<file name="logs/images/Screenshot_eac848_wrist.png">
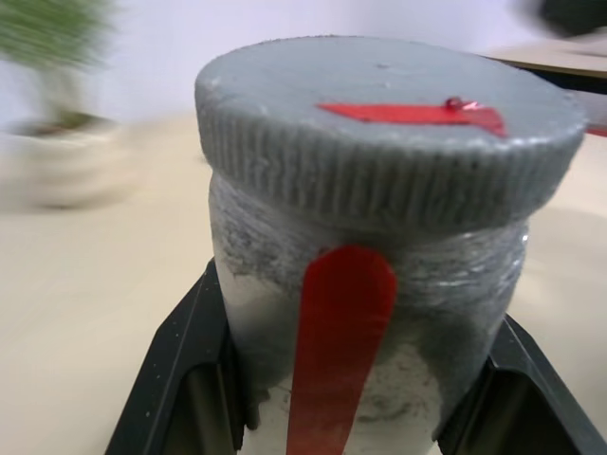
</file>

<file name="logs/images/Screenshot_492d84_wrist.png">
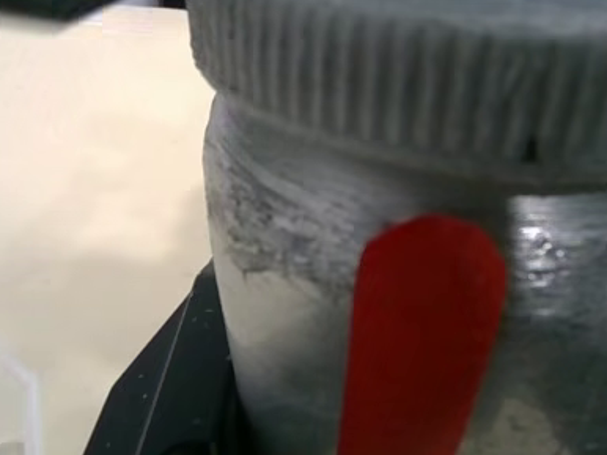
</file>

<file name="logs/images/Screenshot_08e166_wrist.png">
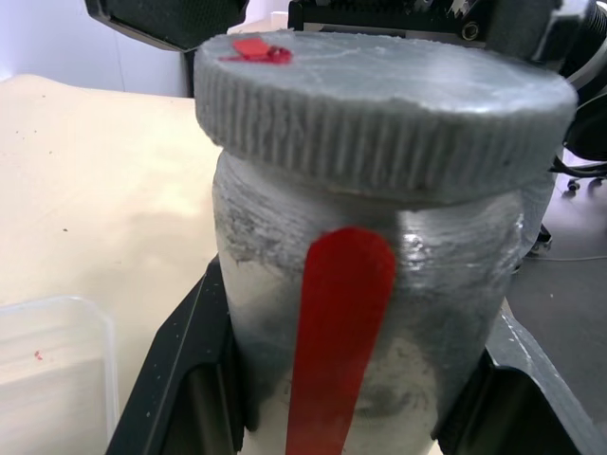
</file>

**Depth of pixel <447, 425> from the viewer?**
about 6.6 centimetres

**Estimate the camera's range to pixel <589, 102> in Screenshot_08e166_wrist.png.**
about 24.1 centimetres

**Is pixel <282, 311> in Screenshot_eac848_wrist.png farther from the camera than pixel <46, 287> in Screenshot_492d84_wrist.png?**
nope

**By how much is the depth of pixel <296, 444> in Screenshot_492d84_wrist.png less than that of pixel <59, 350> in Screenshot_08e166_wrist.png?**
14.6 centimetres

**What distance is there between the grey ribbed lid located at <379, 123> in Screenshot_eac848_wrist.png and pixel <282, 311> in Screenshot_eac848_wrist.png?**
about 3.0 centimetres

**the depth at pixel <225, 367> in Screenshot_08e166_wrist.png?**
about 5.9 centimetres

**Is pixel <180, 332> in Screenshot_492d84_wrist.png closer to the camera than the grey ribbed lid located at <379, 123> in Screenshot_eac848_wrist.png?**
nope

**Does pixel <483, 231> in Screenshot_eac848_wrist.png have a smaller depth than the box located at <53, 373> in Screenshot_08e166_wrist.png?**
yep

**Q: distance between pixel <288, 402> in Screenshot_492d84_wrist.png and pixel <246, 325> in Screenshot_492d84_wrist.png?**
about 0.8 centimetres

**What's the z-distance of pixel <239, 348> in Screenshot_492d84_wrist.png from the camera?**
about 6.1 centimetres

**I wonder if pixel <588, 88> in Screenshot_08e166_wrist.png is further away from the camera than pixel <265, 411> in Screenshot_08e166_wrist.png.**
yep

